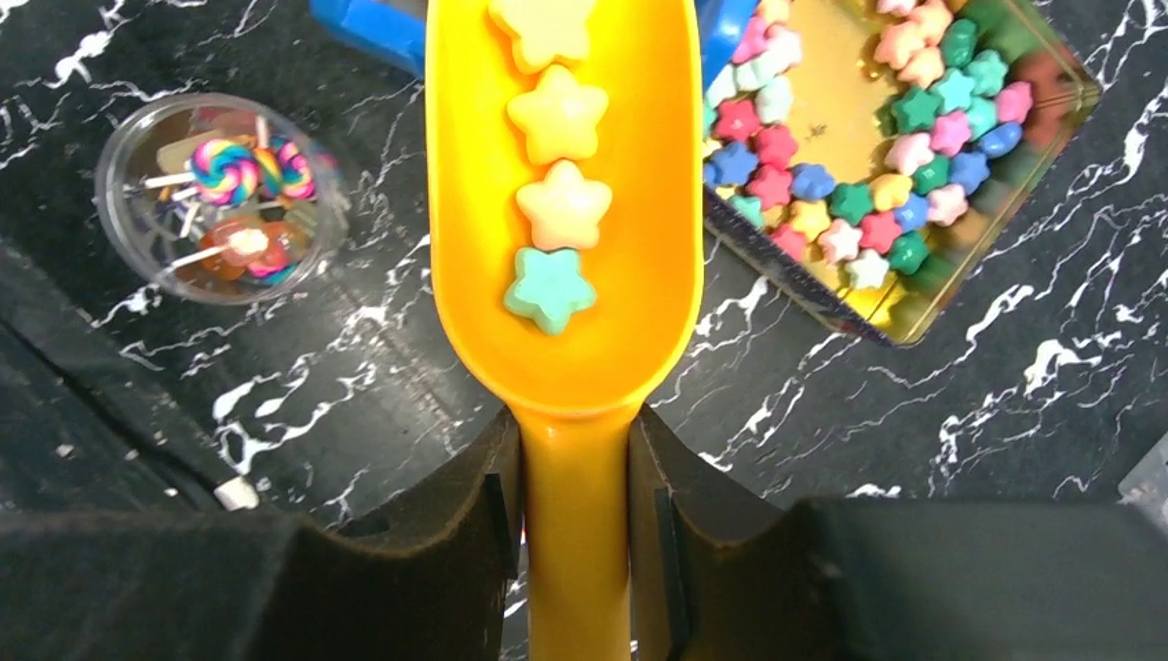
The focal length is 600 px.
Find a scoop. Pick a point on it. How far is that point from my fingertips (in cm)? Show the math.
Where the fingertips would meet: pixel (577, 413), depth ≈ 14.9 cm
Scoop: pixel (573, 379), depth ≈ 13.0 cm
Ahead = object depth - fingertip depth = 13.0 - 14.9 = -1.9 cm
Right of the fingertips ≈ -0.1 cm
Down from the fingertips ≈ -1.0 cm
Total distance = √(ahead² + right² + down²) = √((-1.9)² + (-0.1)² + (-1.0)²) = 2.1 cm
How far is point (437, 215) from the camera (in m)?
0.13
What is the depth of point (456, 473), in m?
0.10
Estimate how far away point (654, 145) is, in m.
0.14
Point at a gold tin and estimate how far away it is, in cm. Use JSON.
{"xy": [845, 88], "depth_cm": 32.3}
